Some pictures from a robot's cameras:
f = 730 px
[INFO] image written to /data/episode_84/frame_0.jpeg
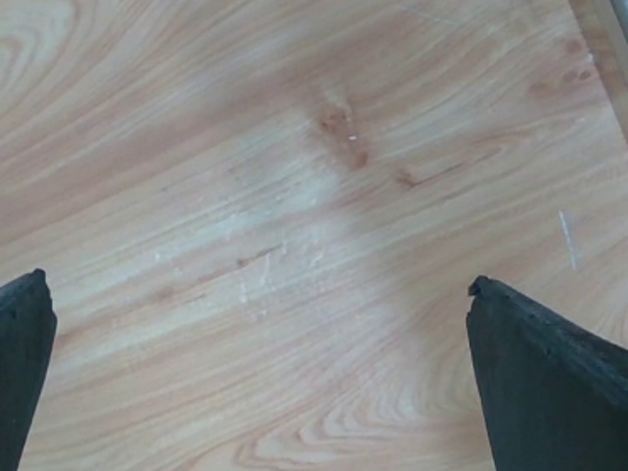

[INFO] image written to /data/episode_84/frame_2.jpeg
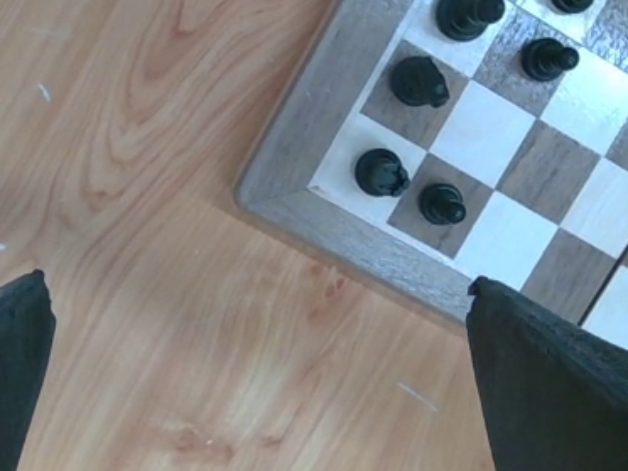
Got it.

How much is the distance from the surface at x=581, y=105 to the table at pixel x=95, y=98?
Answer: about 184 mm
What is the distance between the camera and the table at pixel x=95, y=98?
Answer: about 277 mm
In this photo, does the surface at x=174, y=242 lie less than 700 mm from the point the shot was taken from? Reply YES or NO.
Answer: YES
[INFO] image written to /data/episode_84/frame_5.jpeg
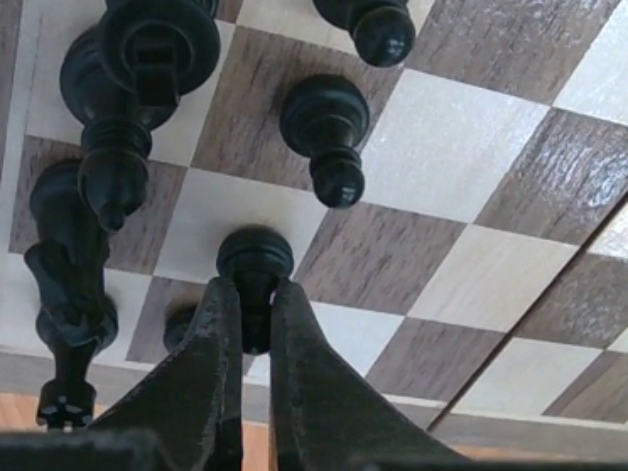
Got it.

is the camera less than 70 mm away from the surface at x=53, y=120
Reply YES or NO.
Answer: NO
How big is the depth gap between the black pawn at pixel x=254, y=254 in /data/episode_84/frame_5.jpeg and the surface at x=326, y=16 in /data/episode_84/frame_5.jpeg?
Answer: about 35 mm
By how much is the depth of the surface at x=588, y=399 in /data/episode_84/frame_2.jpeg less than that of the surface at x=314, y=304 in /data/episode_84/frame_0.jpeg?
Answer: 208 mm
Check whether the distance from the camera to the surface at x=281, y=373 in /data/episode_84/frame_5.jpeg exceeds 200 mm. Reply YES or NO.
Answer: NO
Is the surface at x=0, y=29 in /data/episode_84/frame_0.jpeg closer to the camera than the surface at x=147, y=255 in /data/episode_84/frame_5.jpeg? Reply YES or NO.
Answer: NO
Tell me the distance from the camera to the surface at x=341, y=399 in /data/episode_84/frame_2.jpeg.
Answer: about 317 mm
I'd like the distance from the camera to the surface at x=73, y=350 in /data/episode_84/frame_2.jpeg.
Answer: about 297 mm
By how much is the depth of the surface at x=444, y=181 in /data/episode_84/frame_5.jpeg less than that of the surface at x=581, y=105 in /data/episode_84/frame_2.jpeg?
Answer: 131 mm
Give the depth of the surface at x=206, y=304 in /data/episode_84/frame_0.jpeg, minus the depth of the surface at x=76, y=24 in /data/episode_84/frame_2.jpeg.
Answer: 43 mm
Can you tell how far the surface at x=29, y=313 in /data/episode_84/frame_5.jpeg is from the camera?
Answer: about 158 mm
